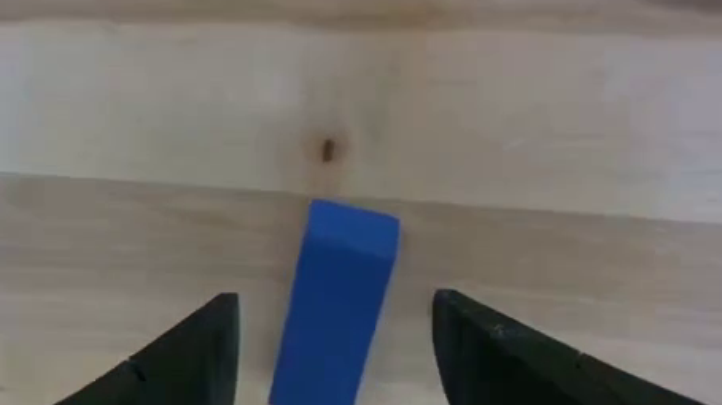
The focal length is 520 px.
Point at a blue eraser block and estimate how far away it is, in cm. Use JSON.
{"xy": [350, 242], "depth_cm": 10.3}
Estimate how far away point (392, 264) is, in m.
0.104
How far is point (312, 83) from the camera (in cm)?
9.9
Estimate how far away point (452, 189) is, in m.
0.103
